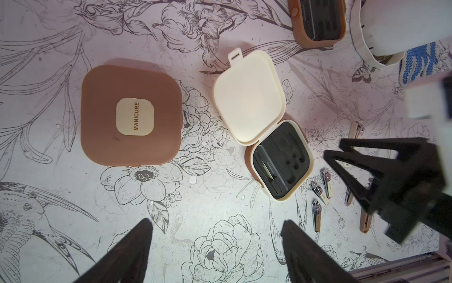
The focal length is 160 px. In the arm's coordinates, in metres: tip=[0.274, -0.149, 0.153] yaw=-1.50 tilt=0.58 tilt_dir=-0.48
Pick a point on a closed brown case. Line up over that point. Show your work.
Closed brown case: pixel (131, 120)
Where the gripper would land: (186, 178)
Error right in the image ≈ -0.068 m
Error up in the image ≈ 0.074 m
Image right, in the arm's axes = (cos(yaw), sin(yaw)) = (cos(-1.50), sin(-1.50)) = (0.071, -0.997)
Image up, in the arm's axes = (-sin(yaw), cos(yaw)) = (0.997, 0.071)
Move = error right × image right + error up × image up = -0.068 × (0.071, -0.997) + 0.074 × (0.997, 0.071) = (0.069, 0.073) m
Target = tip + move = (0.274, -0.149) + (0.069, 0.073) = (0.343, -0.076) m
Distance to move = √(0.069² + 0.073²) = 0.100 m
Lined up to begin with (within 0.02 m)? 0.100 ≥ 0.02, so no
